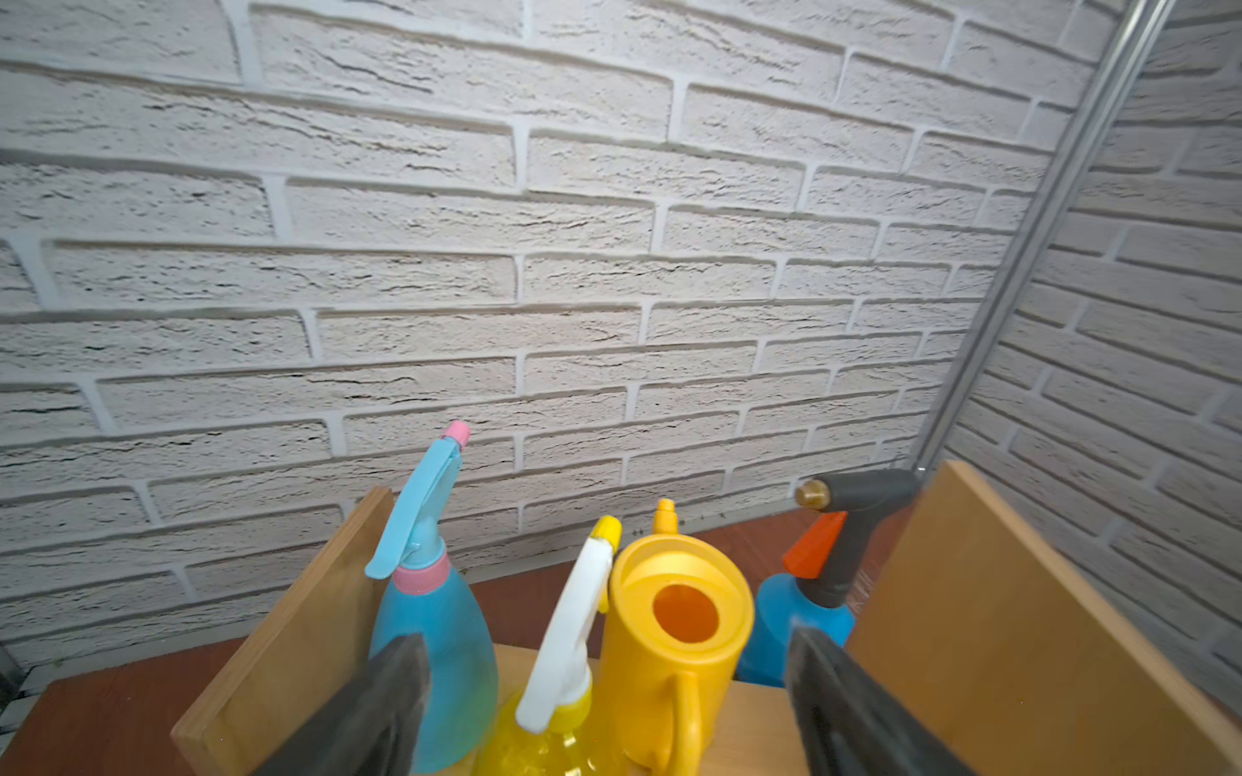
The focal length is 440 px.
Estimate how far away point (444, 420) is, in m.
0.440
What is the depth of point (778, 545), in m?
0.588
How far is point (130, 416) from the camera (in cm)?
34.3
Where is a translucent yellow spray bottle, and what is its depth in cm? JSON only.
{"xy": [566, 729], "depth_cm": 19.8}
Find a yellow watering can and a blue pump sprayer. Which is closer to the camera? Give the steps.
Yellow watering can: at (679, 621), depth ≈ 28.7 cm
Blue pump sprayer: at (429, 604), depth ≈ 24.8 cm
Compare the depths: 24.8 < 28.7
Closer: blue pump sprayer
